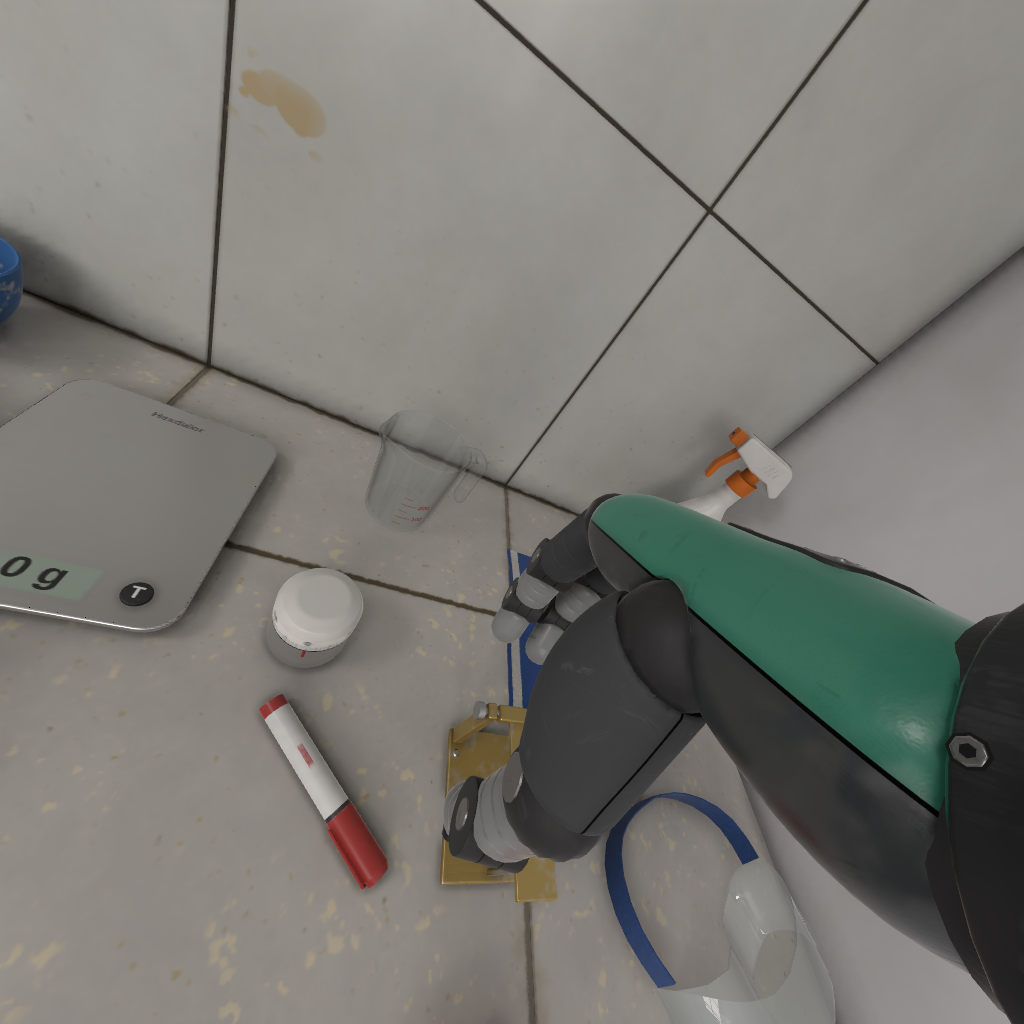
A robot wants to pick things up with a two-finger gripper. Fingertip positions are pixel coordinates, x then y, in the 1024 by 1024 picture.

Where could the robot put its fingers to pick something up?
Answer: [[259, 602], [365, 634]]

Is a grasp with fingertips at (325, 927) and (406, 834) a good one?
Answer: No

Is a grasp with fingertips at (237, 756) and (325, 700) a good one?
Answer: No

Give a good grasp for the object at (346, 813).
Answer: [[291, 811], [344, 765]]

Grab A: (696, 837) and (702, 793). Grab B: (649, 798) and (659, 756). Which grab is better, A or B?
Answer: A

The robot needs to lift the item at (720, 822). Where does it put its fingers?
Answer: [[696, 840], [698, 788]]

